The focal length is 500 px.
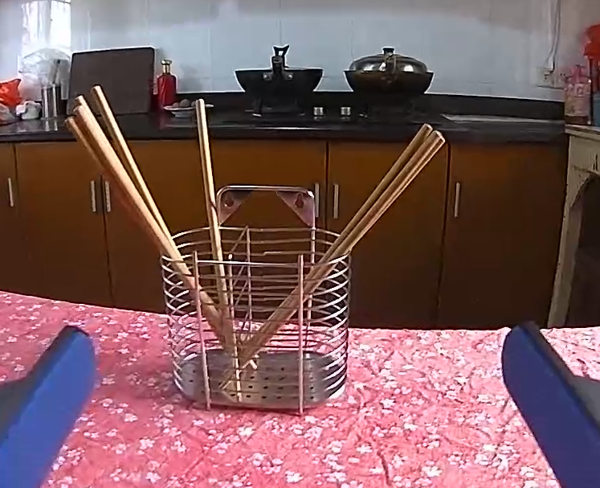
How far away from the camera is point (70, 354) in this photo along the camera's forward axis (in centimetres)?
10.0

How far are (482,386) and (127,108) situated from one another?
194.6 centimetres

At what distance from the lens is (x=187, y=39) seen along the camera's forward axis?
196.4 cm

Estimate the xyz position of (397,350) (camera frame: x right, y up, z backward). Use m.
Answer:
(0.098, -0.108, -0.484)

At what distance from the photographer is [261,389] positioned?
404mm

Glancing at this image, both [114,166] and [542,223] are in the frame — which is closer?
[114,166]

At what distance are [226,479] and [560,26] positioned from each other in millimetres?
2199

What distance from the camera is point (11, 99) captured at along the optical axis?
1.98 m

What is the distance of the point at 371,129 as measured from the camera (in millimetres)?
1457

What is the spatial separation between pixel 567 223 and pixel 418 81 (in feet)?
2.29

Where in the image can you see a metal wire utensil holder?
[259,321]

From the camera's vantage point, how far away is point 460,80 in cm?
191.6

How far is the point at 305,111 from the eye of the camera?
5.517 feet

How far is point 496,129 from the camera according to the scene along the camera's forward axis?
1496mm

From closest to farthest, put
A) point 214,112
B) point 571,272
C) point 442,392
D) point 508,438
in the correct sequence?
point 508,438 → point 442,392 → point 571,272 → point 214,112

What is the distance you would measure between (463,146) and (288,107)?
0.64 m

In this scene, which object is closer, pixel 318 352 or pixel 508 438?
pixel 508 438

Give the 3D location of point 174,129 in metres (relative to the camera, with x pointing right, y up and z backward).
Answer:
(-0.399, 0.357, -1.504)
